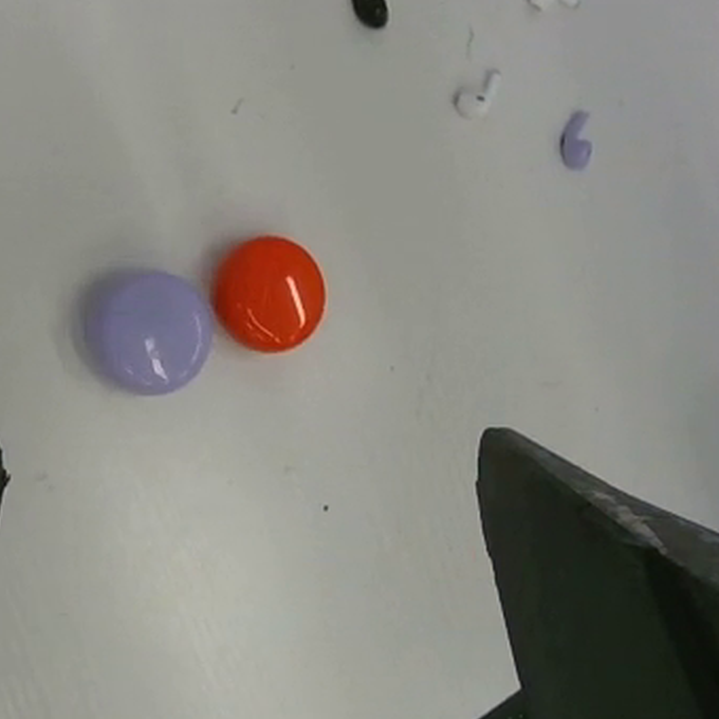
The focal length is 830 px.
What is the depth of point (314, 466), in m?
0.363
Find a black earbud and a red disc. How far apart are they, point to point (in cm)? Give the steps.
Black earbud: at (369, 5), depth: about 38.2 cm
Red disc: at (269, 280), depth: about 33.8 cm
Offset in the image plane: about 14.0 cm
Depth offset = 38.2 - 33.8 = 4.4 cm
Distance = sqrt(offset in the image plane^2 + depth offset^2) = sqrt(14.0^2 + 4.4^2) = 14.7 cm
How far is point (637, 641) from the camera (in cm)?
9.0
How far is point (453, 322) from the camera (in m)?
0.398
